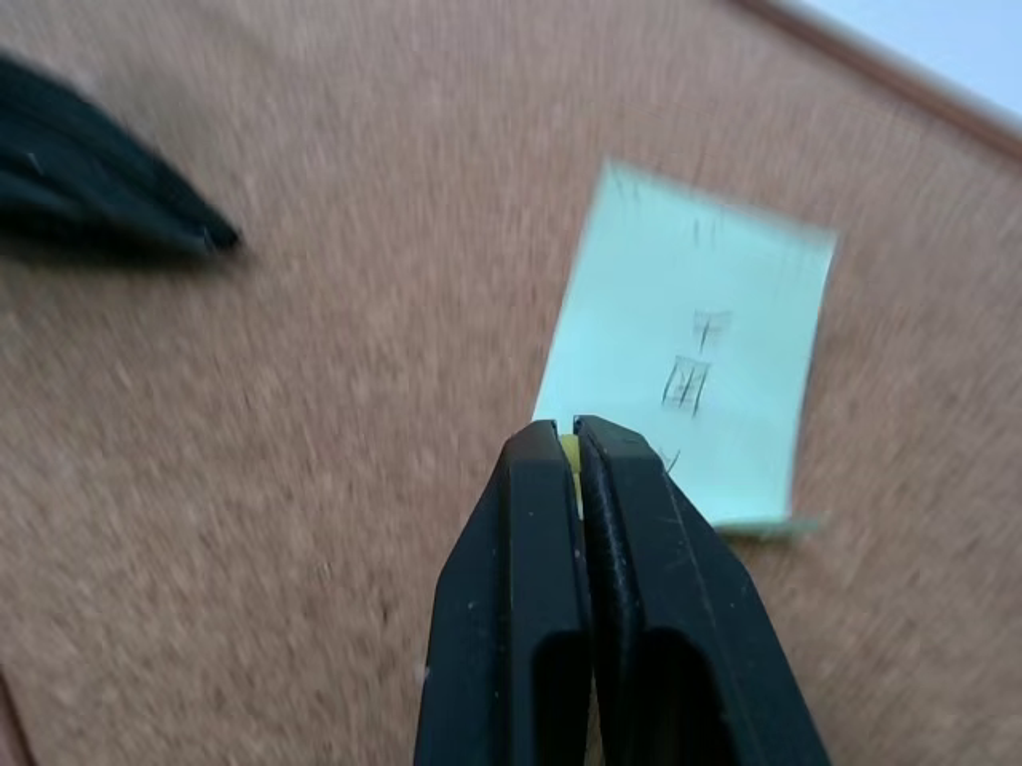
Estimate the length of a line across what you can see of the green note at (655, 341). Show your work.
Real span ≈ 5.4 cm
Edges: (561, 314), (803, 385)
Span in the image = √((803 - 561)² + (385 - 314)²) = 252 px
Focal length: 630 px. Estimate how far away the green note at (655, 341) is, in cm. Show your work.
Depth = focal length × real span / span in the image = 630 × 5.4 / 252 = 13.5 cm
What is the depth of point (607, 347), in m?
0.133
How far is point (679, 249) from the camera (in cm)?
15.1
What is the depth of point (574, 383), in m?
0.127
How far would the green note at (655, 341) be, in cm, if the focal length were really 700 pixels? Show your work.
Depth = focal length × real span / span in the image = 700 × 5.4 / 252 = 15.0 cm
